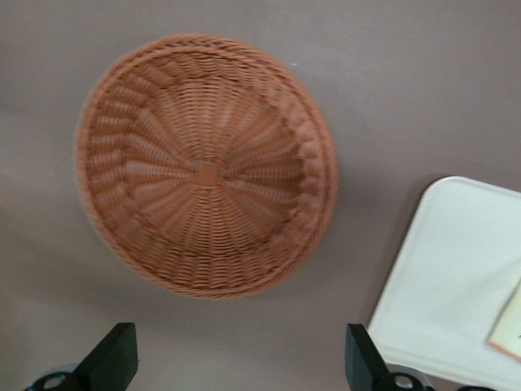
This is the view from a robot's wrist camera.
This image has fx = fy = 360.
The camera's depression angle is 73°.
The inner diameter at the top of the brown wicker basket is 0.27 metres.
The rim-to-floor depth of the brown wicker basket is 0.05 metres.
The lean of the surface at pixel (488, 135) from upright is 90°.
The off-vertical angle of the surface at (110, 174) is 33°.
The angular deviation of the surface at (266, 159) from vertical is 87°.
